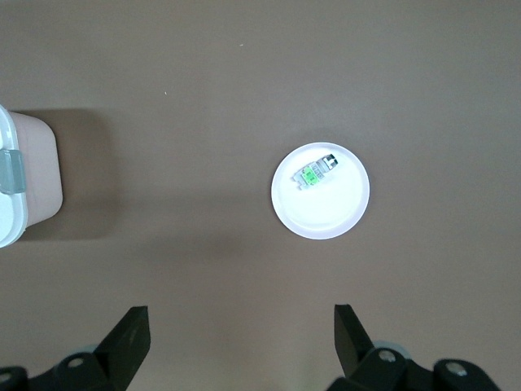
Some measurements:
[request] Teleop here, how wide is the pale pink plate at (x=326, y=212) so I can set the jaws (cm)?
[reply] About 18.6 cm, judging by the image.
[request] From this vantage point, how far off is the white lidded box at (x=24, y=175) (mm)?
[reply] About 482 mm.
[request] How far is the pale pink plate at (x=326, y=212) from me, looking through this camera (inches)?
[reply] Maybe 24.1 in.
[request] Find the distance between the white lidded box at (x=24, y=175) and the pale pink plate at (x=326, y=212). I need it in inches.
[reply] approx 20.1 in
